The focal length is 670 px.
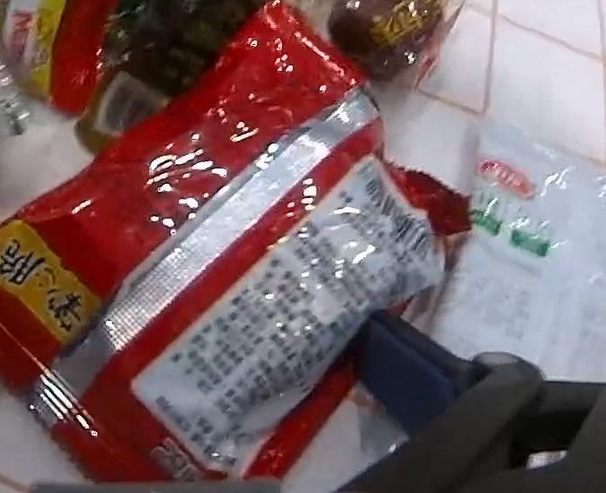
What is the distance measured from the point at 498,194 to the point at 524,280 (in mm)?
27

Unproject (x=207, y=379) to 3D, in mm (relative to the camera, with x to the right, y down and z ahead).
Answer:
(-18, 26, 130)

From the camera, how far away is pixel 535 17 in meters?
0.233

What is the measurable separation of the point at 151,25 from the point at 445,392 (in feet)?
0.359

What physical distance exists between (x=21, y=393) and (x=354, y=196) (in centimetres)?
8.4

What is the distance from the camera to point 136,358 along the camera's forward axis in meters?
0.129

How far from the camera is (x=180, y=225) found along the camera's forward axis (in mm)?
137

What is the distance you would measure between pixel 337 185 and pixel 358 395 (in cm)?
4.9

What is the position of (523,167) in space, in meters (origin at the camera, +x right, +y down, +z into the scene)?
(0.067, -0.022, 0.196)

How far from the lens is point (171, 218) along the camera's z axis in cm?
13.8

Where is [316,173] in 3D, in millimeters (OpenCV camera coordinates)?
(3, -16, 146)

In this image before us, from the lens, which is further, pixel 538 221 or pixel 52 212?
pixel 538 221

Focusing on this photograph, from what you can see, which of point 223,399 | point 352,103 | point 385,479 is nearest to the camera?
point 385,479

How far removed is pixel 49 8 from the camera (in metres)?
0.145

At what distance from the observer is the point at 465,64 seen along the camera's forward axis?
21.4 cm

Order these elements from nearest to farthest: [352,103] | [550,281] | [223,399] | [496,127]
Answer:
[223,399], [352,103], [550,281], [496,127]

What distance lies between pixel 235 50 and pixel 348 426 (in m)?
0.091

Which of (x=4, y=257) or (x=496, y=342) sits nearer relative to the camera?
(x=4, y=257)

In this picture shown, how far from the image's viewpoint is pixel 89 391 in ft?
0.426

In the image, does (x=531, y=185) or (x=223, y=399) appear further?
(x=531, y=185)

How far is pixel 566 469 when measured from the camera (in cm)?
6.9

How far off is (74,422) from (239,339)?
0.038 m

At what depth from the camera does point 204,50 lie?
0.523 ft
